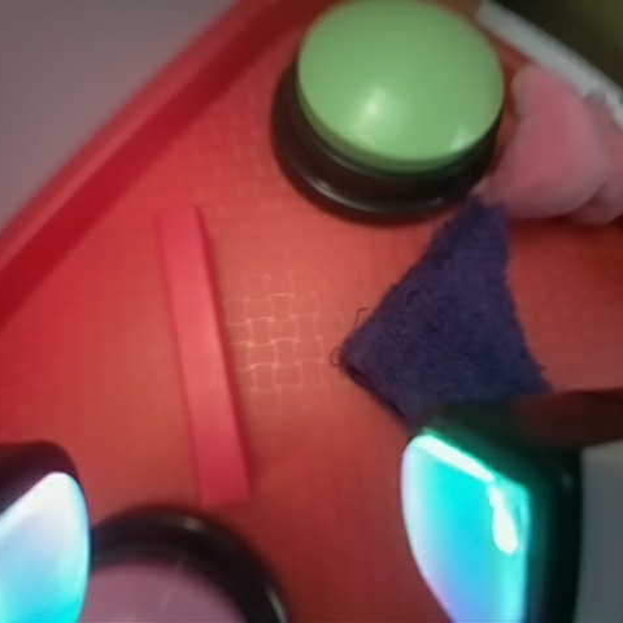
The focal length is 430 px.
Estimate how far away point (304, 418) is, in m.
0.151
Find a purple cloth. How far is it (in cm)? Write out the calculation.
Position in the image: (447, 326)
Edges: (349, 335), (511, 293)
Size in pixels = sqrt((511 - 349)**2 + (335 - 293)**2) = 167 px
Physical size ~ 5.7 cm
Distance from the camera = focal length * physical size / size in pixels = 430 * 5.7 / 167 = 14.7 cm
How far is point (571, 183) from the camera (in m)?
0.126
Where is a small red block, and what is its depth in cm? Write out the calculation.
Position in the image: (204, 357)
Edges: (181, 208), (226, 502)
Size in pixels = sqrt((226 - 181)**2 + (502 - 208)**2) = 297 px
Physical size ~ 9.1 cm
Distance from the camera = focal length * physical size / size in pixels = 430 * 9.1 / 297 = 13.2 cm
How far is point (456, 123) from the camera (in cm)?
13.5
